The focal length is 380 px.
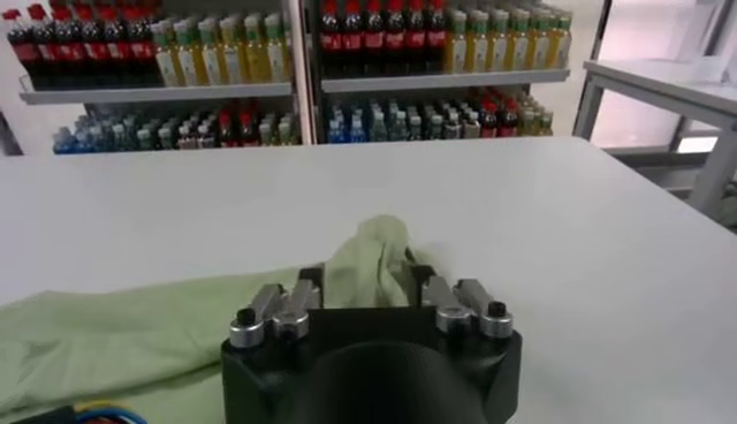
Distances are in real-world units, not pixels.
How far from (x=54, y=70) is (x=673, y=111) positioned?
181.8 cm

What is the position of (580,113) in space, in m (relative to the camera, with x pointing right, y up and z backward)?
(0.725, 0.361, -1.295)

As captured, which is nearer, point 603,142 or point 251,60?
point 251,60

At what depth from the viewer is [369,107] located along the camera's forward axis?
1.49m

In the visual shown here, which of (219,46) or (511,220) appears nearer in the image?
(511,220)

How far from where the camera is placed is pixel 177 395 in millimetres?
235

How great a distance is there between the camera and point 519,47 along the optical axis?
1340 millimetres

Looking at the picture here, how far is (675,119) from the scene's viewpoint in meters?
2.25

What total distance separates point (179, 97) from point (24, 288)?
3.694 ft

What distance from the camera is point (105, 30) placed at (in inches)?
47.25

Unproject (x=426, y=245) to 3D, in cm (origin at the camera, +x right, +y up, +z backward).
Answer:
(5.3, -2.6, -35.9)

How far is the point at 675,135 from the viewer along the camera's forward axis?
2.30 m

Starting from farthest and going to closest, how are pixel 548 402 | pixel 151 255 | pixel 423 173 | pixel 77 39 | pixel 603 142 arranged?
pixel 603 142 > pixel 77 39 > pixel 423 173 > pixel 151 255 > pixel 548 402

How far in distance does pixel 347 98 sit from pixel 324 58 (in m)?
0.25

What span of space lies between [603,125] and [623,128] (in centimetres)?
13.7

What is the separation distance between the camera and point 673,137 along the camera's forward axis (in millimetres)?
2318

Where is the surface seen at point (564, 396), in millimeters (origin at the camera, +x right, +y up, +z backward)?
(115, -105, -222)

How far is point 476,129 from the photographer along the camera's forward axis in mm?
1436

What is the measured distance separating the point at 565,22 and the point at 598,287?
1359mm

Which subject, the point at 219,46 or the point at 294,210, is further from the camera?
the point at 219,46

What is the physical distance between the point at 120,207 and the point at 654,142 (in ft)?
9.26

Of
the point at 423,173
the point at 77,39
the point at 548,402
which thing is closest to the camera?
the point at 548,402

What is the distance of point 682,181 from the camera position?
2.19 m
